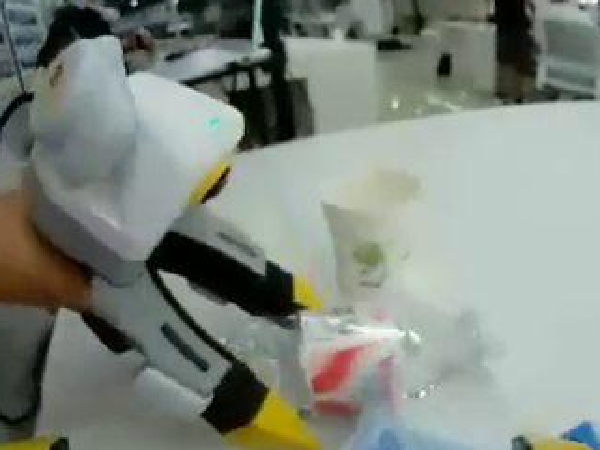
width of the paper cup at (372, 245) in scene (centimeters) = 5.4
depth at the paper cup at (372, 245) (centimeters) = 25.7
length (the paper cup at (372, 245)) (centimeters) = 8.4
